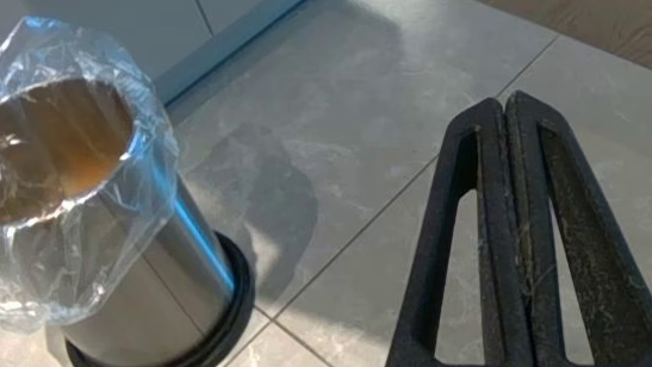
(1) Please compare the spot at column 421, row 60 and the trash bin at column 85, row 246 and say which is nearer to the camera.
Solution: The trash bin at column 85, row 246
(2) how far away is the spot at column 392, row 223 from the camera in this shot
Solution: 95.2 cm
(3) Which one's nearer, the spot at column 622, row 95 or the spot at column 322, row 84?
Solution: The spot at column 622, row 95
